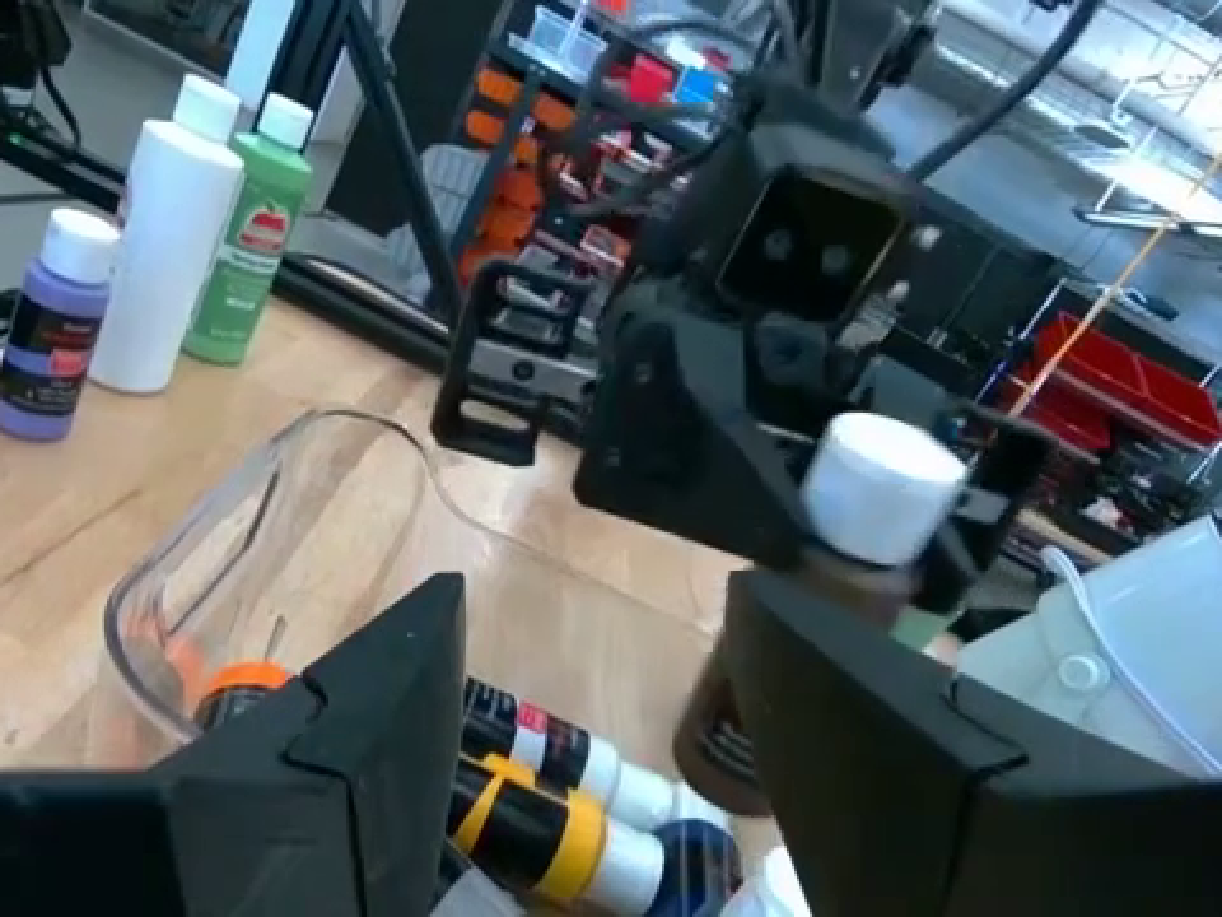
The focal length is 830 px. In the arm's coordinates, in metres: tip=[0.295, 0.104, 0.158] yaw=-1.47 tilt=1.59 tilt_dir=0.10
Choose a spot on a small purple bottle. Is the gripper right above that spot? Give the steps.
Small purple bottle: pixel (54, 324)
Going straight down, the gripper lands: below the image
Offset right in the image: about -0.183 m
Offset up in the image: about 0.248 m
Image right, in the arm's axes = (cos(yaw), sin(yaw)) = (cos(-1.47), sin(-1.47)) = (0.101, -0.995)
Image up, in the arm's axes = (-sin(yaw), cos(yaw)) = (0.995, 0.101)
Move = offset right * image right + offset up * image up = -0.183 * (0.101, -0.995) + 0.248 * (0.995, 0.101) = (0.228, 0.207) m
New position = tip + move = (0.295, 0.104) + (0.228, 0.207) = (0.523, 0.311) m
Distance to move = sqrt(0.228^2 + 0.207^2) = 0.308 m
Lined up (within 0.02 m)? 0.308 >= 0.02, so no
